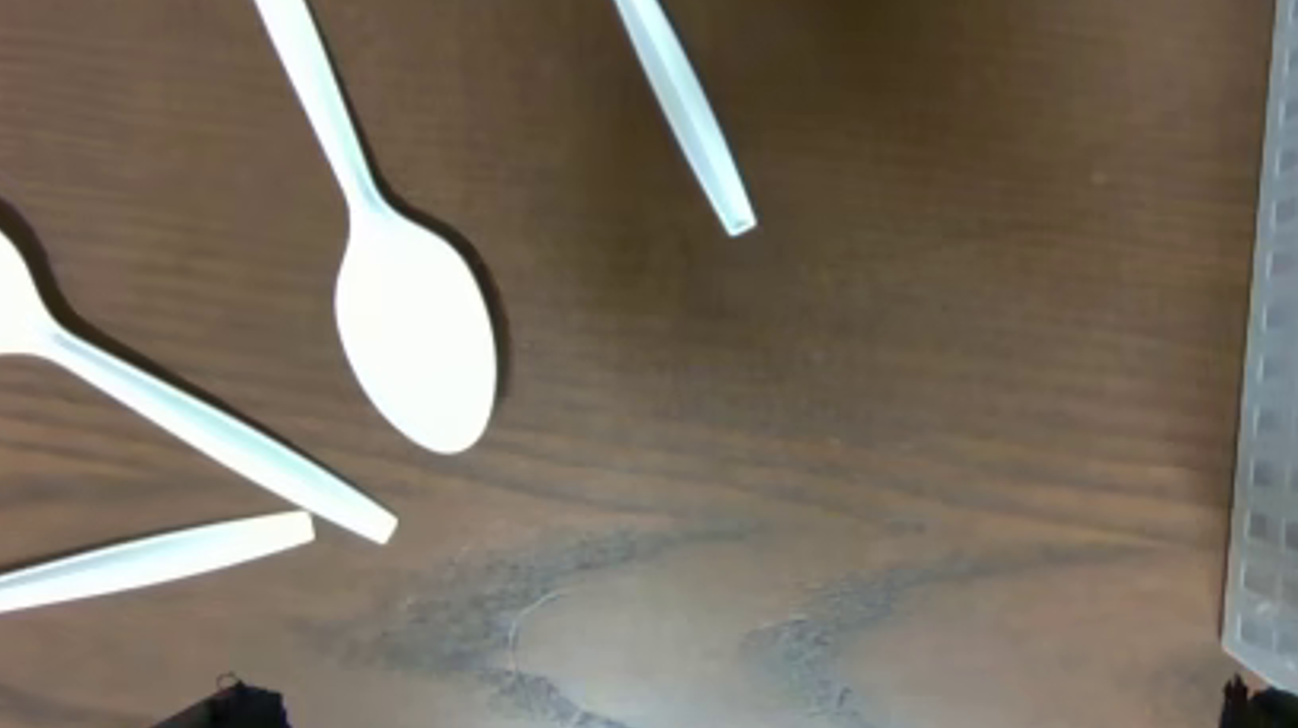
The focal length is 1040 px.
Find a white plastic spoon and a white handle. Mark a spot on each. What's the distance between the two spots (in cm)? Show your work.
White plastic spoon: pixel (408, 297), depth ≈ 27.5 cm
White handle: pixel (198, 424), depth ≈ 27.4 cm
Difference across the image ≈ 6.5 cm
Depth difference = 27.5 − 27.4 = 0.1 cm
Total distance = √(difference across the image² + depth difference²) = √(6.5² + 0.1²) = 6.5 cm
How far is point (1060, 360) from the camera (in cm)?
28.2
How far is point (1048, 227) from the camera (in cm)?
28.2
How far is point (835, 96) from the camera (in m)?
0.28
